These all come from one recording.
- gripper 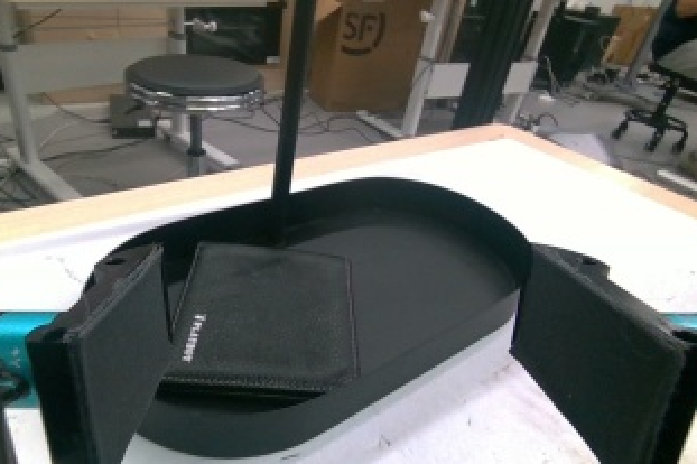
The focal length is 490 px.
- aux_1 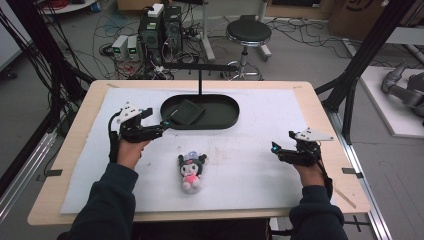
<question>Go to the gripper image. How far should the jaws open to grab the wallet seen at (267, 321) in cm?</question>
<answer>9.2 cm</answer>
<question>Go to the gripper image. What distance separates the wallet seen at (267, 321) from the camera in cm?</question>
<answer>26.1 cm</answer>
